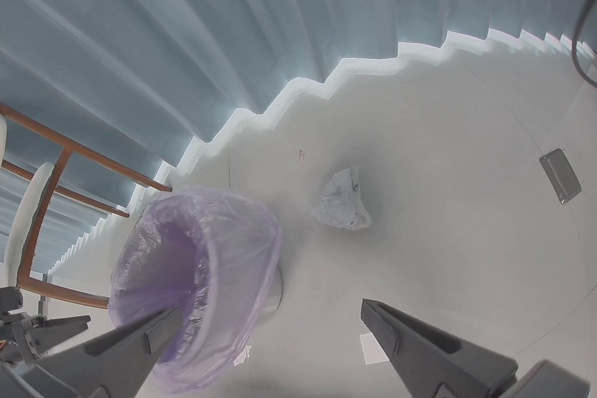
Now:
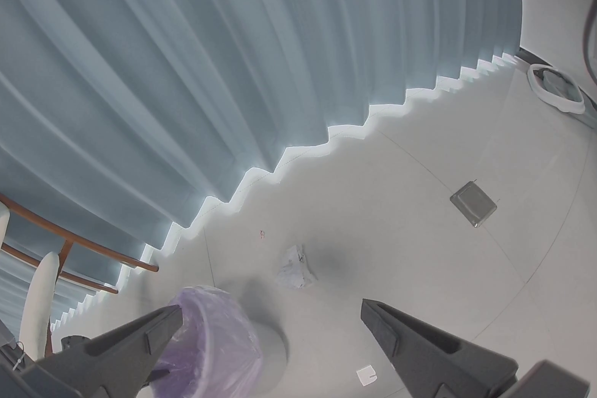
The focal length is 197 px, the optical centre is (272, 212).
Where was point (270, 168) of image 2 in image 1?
[321, 78]
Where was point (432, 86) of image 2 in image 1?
[516, 35]
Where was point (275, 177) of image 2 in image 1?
[325, 92]
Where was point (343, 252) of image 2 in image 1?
[408, 190]
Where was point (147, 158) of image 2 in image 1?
[166, 51]
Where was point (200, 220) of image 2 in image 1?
[226, 134]
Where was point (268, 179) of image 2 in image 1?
[316, 93]
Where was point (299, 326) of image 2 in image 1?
[335, 278]
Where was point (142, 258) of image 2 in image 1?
[156, 178]
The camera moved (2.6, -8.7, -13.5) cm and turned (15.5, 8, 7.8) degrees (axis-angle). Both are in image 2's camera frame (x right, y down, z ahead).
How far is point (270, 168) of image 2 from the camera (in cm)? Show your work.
Same point in image 1: (321, 78)
Lens distortion: too large to triangulate
Depth ≈ 71.8 cm
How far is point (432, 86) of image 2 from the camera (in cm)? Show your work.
Same point in image 1: (516, 35)
Lens distortion: too large to triangulate
Depth ≈ 63.2 cm
